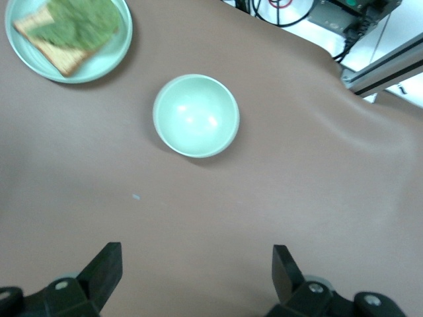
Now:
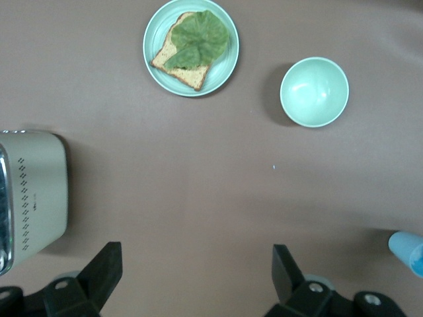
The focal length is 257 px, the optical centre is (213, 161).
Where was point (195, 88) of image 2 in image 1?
[60, 70]
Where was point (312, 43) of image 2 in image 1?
[216, 69]
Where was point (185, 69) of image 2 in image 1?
[53, 43]
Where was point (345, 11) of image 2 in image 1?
[258, 49]
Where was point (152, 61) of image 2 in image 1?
[15, 21]
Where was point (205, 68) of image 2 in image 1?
[81, 52]
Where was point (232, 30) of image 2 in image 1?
[128, 24]
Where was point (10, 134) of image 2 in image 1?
out of view
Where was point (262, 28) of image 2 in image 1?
[166, 36]
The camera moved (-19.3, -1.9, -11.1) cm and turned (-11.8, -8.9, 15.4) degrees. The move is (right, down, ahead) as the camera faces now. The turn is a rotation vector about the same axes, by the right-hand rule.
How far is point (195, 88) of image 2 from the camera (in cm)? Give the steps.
Same point in image 1: (60, 70)
Lens distortion: small
Without the rotation = (60, 70) rotated by (11.8, 8.9, -15.4) degrees = (75, 57)
Parallax in x = 75 - 195 = -120 px
Pixels from centre = 75 - 213 = -138 px
Depth = (focal length × move right - pixels from centre × move ahead) / parallax = (257 × (-19.3) - (-138) × (-11.1)) / (-120) = (-4960.1 - 1531.8) / (-120) = -6491.9 / (-120) = 54.1 cm
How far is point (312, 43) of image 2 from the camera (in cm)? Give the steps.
Same point in image 1: (216, 69)
Lens distortion: small
Without the rotation = (216, 69) rotated by (11.8, 8.9, -15.4) degrees = (223, 0)
Parallax in x = 223 - 312 = -89 px
Pixels from centre = 223 - 213 = 10 px
Depth = (focal length × move right - pixels from centre × move ahead) / parallax = (257 × (-19.3) - 10 × (-11.1)) / (-89) = (-4960.1 - (-111)) / (-89) = -4849.1 / (-89) = 54.5 cm
